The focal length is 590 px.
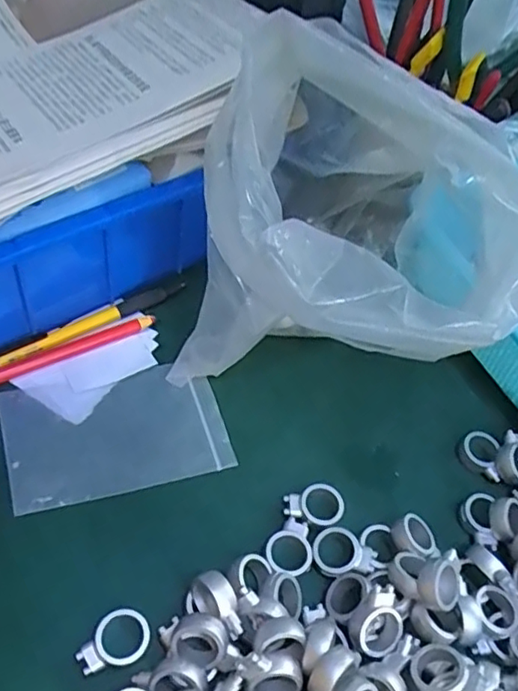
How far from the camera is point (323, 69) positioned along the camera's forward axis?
0.309 meters

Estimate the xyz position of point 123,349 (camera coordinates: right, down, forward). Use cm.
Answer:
(-8.7, 0.3, 38.1)

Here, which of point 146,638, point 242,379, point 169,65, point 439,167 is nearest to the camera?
point 146,638

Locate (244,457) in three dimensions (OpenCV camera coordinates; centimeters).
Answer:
(-0.9, 6.8, 35.1)

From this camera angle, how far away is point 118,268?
15.10 inches

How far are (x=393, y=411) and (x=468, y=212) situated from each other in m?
0.131

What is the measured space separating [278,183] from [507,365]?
0.643 ft

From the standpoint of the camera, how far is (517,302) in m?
0.283

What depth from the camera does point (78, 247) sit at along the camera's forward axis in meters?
0.351

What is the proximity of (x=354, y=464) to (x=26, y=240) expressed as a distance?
226mm

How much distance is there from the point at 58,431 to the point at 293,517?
5.77 inches

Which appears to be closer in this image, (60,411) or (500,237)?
(500,237)

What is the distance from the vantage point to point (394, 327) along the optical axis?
0.281 m

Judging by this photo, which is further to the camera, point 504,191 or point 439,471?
point 439,471

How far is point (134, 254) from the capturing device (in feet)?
1.252

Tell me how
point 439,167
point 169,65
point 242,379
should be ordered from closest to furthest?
point 439,167
point 169,65
point 242,379

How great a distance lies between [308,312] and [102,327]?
16.6 cm

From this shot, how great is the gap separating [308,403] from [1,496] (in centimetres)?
18.9

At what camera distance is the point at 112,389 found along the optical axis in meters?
0.365

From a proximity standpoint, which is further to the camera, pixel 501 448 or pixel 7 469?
pixel 501 448

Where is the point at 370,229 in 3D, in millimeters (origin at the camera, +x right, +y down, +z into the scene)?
(77, -79, 412)

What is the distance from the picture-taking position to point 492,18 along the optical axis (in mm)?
494

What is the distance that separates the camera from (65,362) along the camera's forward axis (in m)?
0.372
